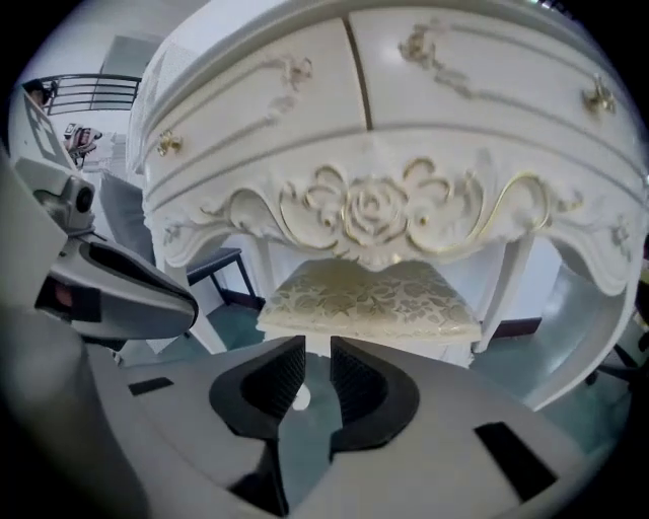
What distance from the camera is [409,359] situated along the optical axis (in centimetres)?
6.4

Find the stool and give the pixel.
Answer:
(369, 297)

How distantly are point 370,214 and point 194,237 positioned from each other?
187 millimetres

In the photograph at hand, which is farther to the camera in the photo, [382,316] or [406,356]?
[382,316]

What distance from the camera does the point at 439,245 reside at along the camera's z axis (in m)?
0.072

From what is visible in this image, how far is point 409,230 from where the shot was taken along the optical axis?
7.5cm

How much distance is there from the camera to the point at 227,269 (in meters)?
0.762

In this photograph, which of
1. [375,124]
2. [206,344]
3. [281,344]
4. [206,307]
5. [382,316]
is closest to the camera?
[375,124]

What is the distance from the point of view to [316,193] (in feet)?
0.291

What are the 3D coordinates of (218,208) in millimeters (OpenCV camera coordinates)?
(-96, -47, 120)

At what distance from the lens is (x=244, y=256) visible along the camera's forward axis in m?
0.683

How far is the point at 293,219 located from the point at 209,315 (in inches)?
41.58

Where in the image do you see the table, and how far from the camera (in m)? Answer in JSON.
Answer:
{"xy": [376, 152], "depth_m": 0.070}

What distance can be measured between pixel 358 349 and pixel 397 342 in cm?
11.6

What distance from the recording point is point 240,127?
89 mm

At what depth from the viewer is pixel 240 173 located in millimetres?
104

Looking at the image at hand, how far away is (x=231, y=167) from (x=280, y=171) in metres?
0.051

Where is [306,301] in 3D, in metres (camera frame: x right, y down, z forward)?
(-0.024, 0.062, 0.222)

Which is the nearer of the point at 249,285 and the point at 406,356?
the point at 406,356
